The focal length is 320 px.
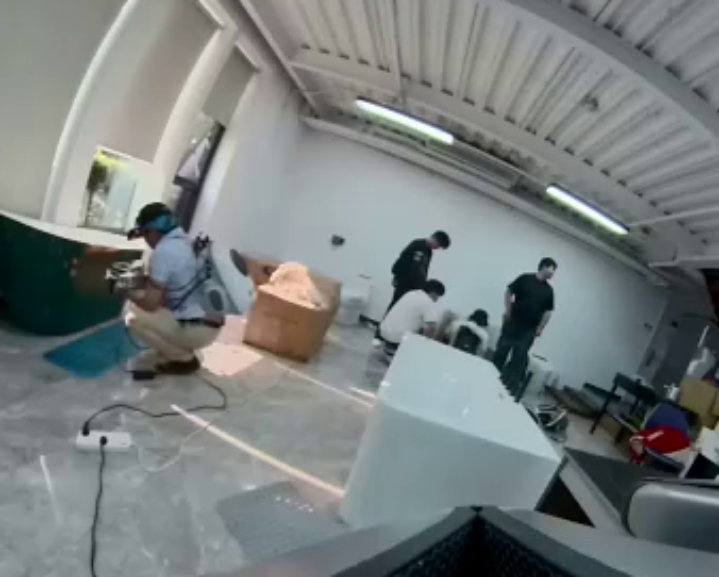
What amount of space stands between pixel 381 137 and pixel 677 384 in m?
5.16

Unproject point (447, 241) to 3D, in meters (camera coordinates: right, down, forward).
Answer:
(1.047, -0.596, 3.891)

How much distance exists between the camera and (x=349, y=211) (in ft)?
16.94

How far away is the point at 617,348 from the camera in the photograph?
4.05m

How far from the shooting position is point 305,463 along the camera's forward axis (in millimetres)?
1480

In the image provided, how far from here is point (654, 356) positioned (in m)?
3.77

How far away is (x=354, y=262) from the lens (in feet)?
16.93

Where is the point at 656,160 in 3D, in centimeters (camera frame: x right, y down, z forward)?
(257.4, -135.6, 211.4)

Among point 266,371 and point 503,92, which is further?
point 503,92

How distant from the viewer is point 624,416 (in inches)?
108.06

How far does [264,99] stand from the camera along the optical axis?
13.259ft

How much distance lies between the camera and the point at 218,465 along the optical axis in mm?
1299

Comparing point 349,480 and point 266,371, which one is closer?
point 349,480

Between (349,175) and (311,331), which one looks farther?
(349,175)

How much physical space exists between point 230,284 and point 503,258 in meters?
3.92

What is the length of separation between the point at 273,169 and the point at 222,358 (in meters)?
3.37

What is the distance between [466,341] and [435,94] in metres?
2.68
